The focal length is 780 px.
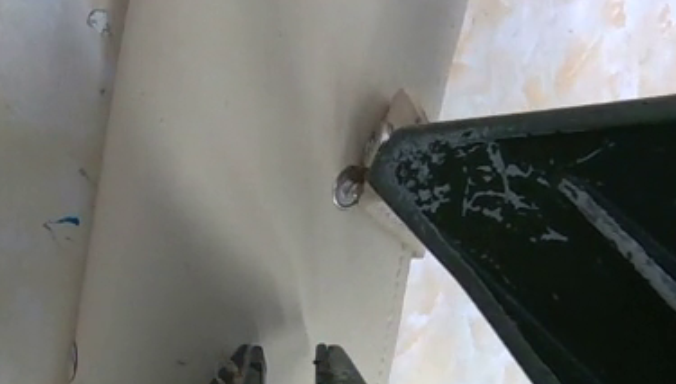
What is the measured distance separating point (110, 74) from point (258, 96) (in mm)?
27

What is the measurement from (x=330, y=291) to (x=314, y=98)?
0.04m

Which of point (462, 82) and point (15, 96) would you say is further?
point (462, 82)

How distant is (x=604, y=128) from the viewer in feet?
0.38

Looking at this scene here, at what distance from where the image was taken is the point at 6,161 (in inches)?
4.97

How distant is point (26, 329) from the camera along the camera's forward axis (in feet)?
0.43

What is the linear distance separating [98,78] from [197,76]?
20mm

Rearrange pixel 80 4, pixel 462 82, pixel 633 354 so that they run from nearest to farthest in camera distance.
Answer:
pixel 633 354 → pixel 80 4 → pixel 462 82

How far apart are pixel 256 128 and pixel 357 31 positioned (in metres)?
0.03

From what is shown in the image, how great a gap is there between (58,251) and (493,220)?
74mm

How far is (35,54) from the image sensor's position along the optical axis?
128 millimetres

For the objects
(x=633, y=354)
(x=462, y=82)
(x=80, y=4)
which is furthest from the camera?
(x=462, y=82)

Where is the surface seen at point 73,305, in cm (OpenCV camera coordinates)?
(-4.8, 2.0, 13.6)

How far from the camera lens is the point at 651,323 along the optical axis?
110mm

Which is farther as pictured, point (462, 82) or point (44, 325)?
point (462, 82)

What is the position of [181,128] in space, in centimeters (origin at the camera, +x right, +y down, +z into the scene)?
(-2.6, -1.0, 12.8)

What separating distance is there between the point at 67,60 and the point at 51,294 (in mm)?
41

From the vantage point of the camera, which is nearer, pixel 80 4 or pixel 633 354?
pixel 633 354

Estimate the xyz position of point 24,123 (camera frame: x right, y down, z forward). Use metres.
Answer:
(-0.052, -0.011, 0.128)

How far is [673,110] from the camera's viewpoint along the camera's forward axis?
108mm

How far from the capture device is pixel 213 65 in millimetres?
129

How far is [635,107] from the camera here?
112 millimetres

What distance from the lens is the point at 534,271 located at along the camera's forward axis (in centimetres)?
12.1
